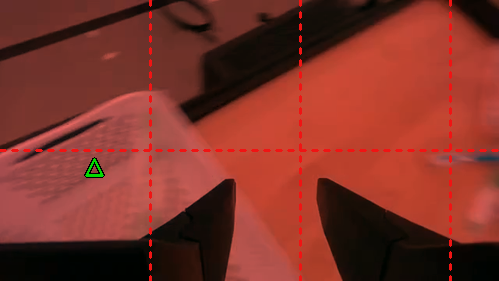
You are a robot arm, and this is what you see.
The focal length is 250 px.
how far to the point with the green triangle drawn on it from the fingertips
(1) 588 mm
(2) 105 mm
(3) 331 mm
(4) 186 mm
4

